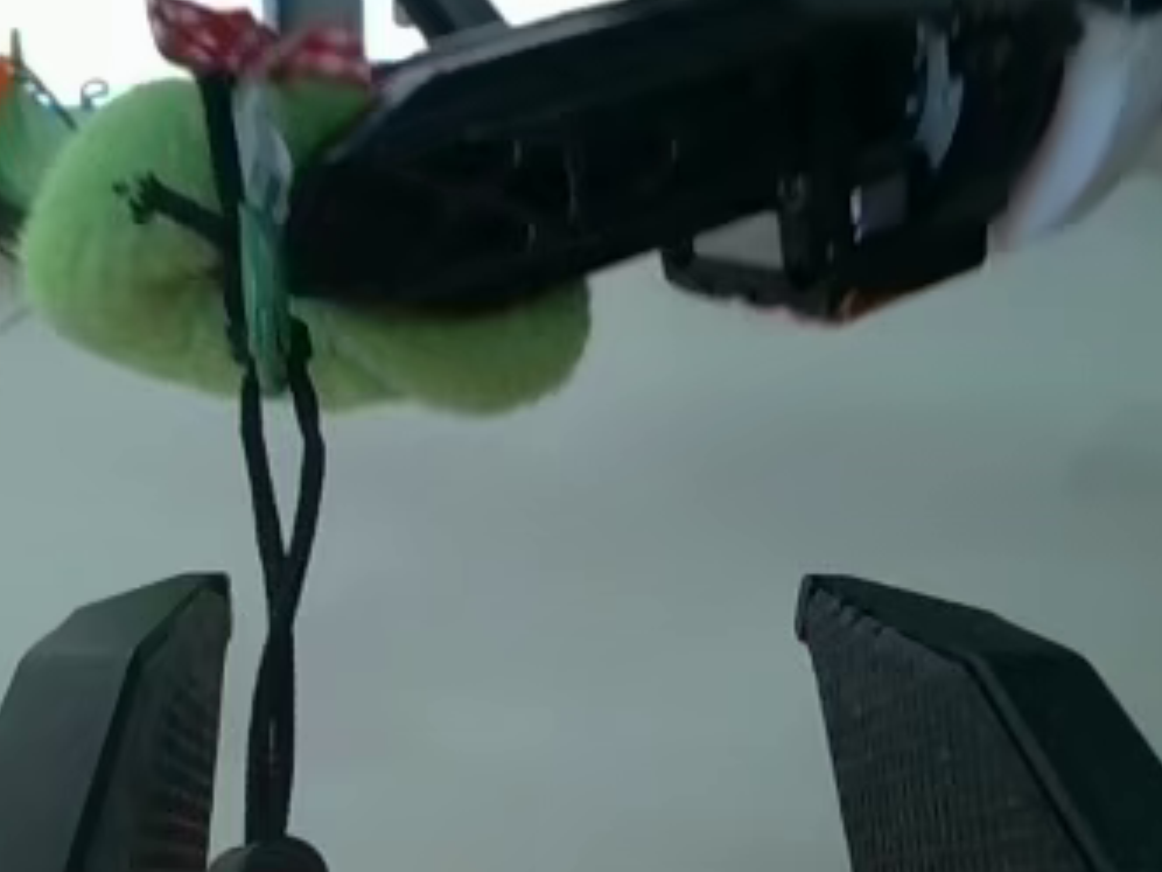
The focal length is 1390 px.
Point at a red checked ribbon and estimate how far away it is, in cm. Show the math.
Pixel: (208, 40)
Opposite edges: (150, 19), (373, 78)
Size in pixels = √((373 − 150)² + (78 − 19)²) = 231 px
Real size ≈ 2.6 cm
Depth = focal length × real size / size in pixels = 1390 × 2.6 / 231 = 15.6 cm
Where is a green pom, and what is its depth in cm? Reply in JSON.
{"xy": [124, 285], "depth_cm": 16.0}
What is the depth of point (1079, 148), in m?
0.184
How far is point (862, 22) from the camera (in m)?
0.166
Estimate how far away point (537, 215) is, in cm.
16.3
